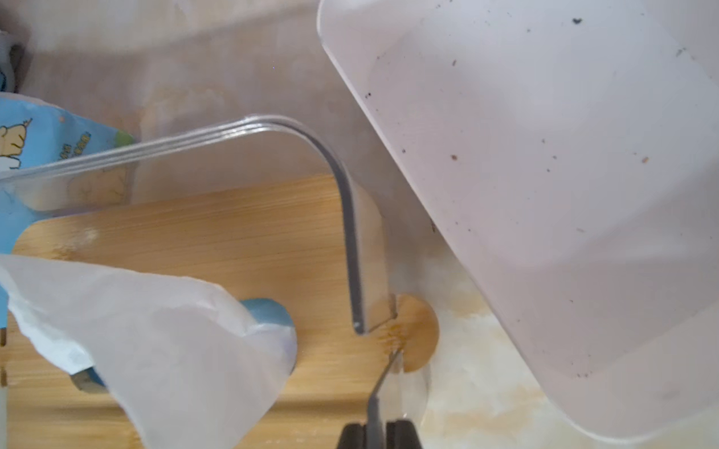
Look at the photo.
For my depth test, please say which of pixel (x=122, y=127) and pixel (x=681, y=301) is the farther object.
A: pixel (x=122, y=127) B: pixel (x=681, y=301)
A
Tell me how far it is between the frosted white lid located at (x=593, y=165) and pixel (x=122, y=127).
A: 16.8 centimeters B: 28.4 centimeters C: 10.0 centimeters
B
Which is farther away in this picture, pixel (x=361, y=367) or the frosted white lid located at (x=593, y=165)?
A: pixel (x=361, y=367) B: the frosted white lid located at (x=593, y=165)
B
Quick one: depth of pixel (x=343, y=391)?
A: 51.4 centimeters B: 102.8 centimeters C: 12.9 centimeters D: 25.7 centimeters
C
